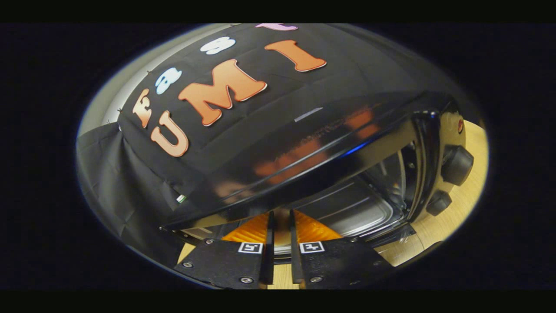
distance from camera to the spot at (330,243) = 7 cm
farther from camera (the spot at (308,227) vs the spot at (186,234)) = the spot at (186,234)
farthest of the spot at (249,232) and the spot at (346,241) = the spot at (249,232)
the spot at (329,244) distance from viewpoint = 7 cm
